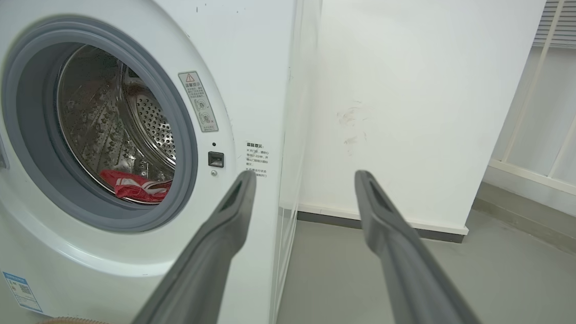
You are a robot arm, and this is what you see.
(1) Could you estimate how far pixel [416, 302] is from the camera? In inches, please. Tell me briefly.
Solution: Looks like 2.3 inches.
(2) Could you estimate how far pixel [97, 313] is from the camera? In inches, please. Tell me briefly.
Solution: Looks like 21.1 inches.
(3) Could you estimate how far pixel [112, 272] is from the camera? In inches, please. Tell me briefly.
Solution: Looks like 18.8 inches.
(4) Could you estimate how far pixel [40, 210] is from the camera? In inches, please. Tell me briefly.
Solution: Looks like 18.7 inches.
